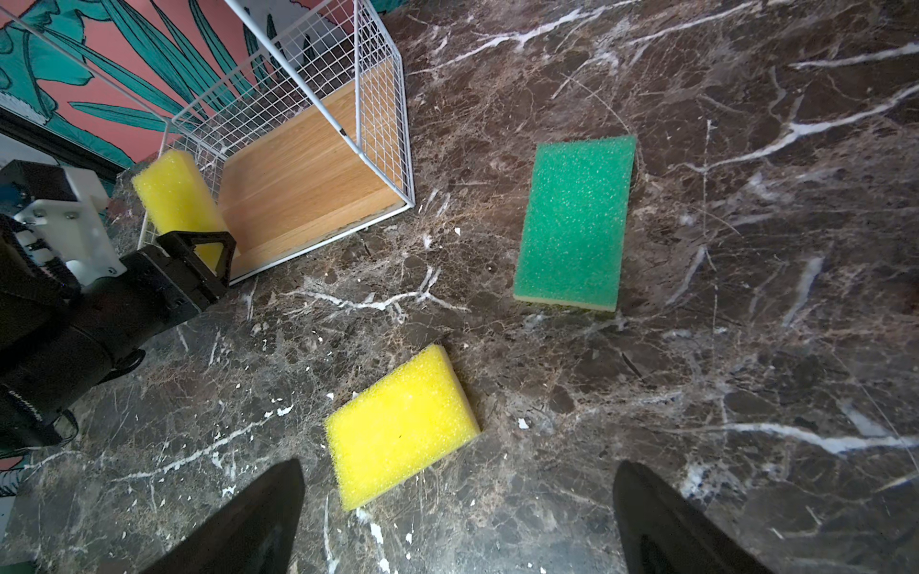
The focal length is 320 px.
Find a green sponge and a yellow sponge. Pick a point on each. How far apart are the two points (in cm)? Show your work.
Green sponge: pixel (569, 261), depth ≈ 22.0 cm
Yellow sponge: pixel (407, 421), depth ≈ 23.4 cm
Difference in the image plane ≈ 15.5 cm
Depth difference = 23.4 − 22.0 = 1.4 cm
Straight-line distance = √(difference in the image plane² + depth difference²) = √(15.5² + 1.4²) = 15.6 cm
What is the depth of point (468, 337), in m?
0.256
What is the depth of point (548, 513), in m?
0.204
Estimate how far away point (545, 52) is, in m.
0.299
